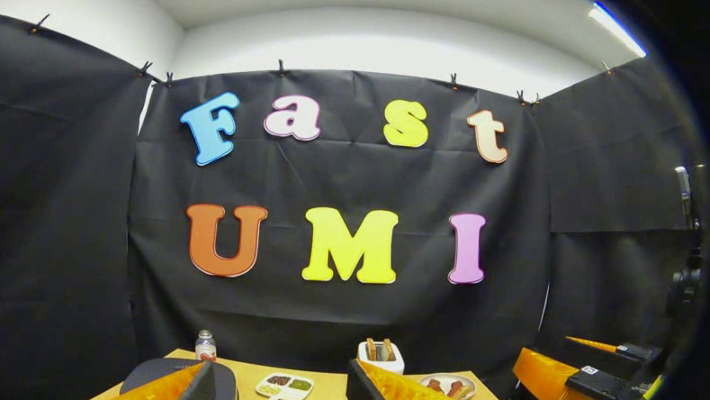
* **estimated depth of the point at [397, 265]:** 97.4 centimeters
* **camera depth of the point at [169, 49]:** 138.1 centimeters
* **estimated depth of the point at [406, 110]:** 111.9 centimeters
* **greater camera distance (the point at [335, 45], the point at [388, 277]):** the point at [335, 45]
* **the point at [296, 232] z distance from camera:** 97.1 centimeters
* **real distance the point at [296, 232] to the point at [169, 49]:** 169.7 centimeters
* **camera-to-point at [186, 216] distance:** 93.9 centimeters
